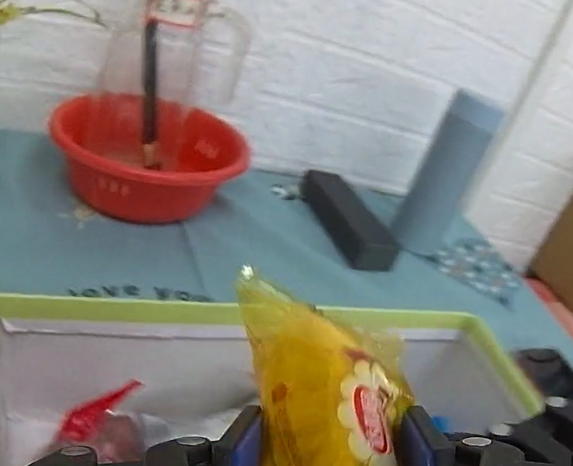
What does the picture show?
A gripper holds a yellow packet over a white box with a green rim, with a red bowl, a black oblong object and a grey-blue cylinder on the table behind it.
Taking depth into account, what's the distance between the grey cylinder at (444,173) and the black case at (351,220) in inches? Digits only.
4.4
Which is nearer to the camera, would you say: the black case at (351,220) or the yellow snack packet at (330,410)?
yellow snack packet
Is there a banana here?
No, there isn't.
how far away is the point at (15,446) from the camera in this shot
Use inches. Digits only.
9.3
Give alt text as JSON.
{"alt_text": "Yellow packet held by a gripper above a green-rimmed box, with a red bowl and other items on a blue-green table"}
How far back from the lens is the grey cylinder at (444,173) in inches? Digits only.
21.3
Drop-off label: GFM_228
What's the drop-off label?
GFM_228
